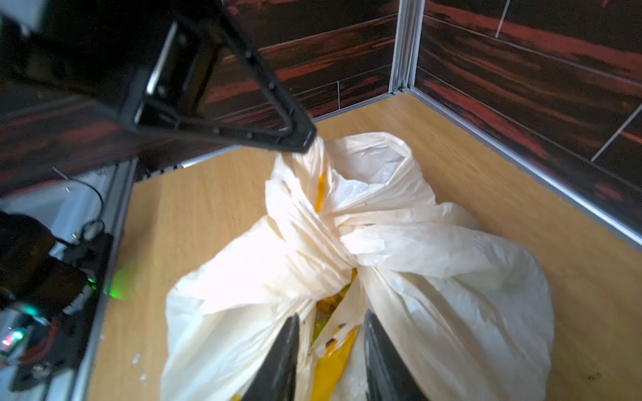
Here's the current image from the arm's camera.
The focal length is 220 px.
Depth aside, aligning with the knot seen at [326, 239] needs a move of 0.0 centimeters to the left and 1.6 centimeters up.
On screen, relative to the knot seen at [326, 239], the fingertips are lower.
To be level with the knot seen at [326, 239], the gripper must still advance 3.5 centimeters.
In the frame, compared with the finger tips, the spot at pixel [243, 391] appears lower.
